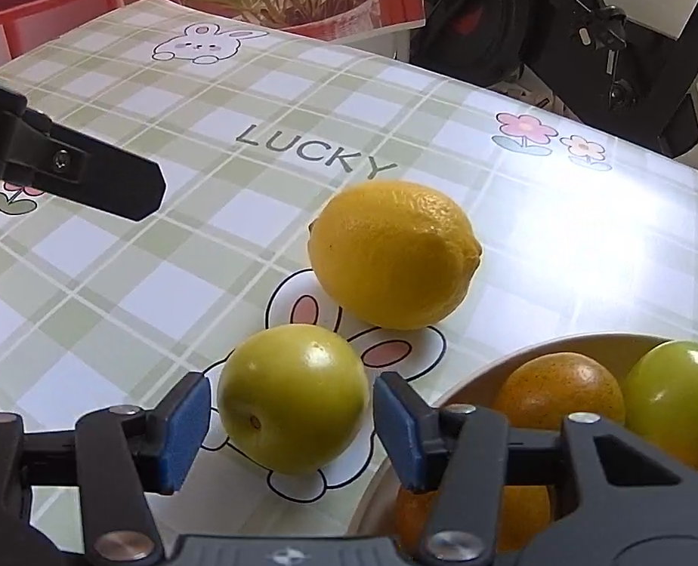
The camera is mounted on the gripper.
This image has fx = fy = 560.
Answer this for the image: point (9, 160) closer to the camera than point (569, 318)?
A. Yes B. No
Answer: A
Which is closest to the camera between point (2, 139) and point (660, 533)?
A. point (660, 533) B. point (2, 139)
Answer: A
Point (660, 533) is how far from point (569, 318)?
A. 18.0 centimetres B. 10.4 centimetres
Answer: A
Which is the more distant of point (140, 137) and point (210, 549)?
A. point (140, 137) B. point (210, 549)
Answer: A
